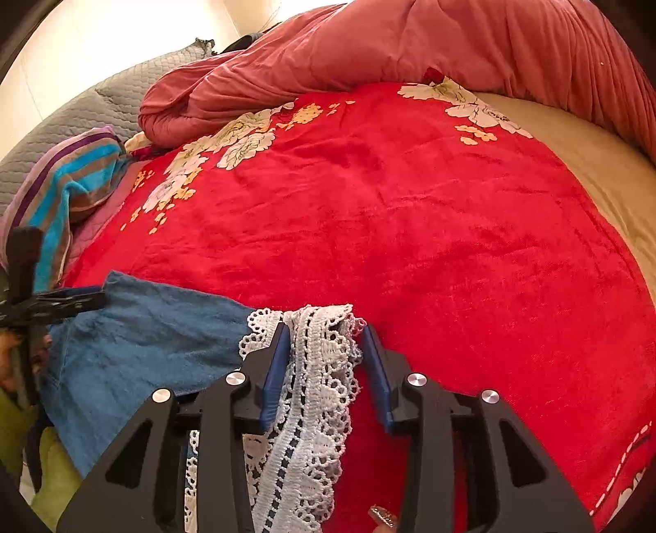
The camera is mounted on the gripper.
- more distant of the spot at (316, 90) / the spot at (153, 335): spot at (316, 90)
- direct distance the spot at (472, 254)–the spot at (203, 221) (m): 0.256
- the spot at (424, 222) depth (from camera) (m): 0.146
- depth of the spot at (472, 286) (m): 0.107
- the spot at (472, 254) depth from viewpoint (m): 0.118
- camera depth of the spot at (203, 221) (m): 0.252
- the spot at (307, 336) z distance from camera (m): 0.101
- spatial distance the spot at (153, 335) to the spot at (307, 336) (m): 0.129
